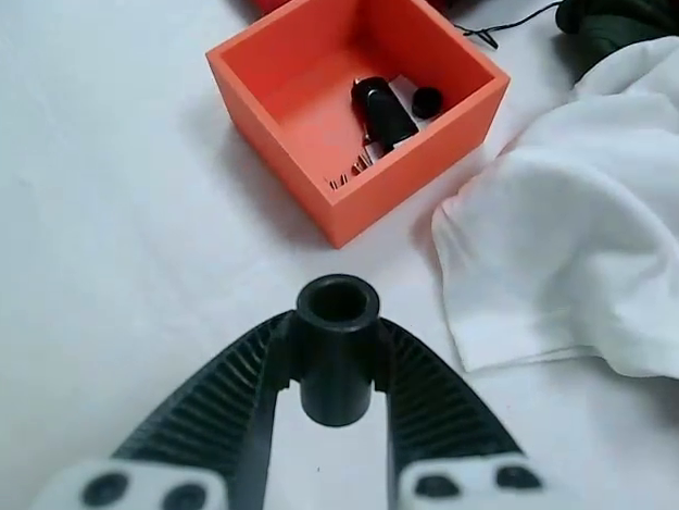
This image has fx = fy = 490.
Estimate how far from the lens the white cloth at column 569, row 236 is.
Estimated at 20.3 cm.
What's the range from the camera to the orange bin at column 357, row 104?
Close to 26.2 cm.
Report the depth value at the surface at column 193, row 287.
24.0 cm or so.
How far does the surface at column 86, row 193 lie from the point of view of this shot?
It's about 26.1 cm away.
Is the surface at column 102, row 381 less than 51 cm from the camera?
Yes.
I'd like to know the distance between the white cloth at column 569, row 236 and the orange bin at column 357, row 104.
Just about 12.7 cm.
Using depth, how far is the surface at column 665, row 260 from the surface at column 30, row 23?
roughly 36.6 cm
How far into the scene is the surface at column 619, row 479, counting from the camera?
Roughly 20.1 cm.
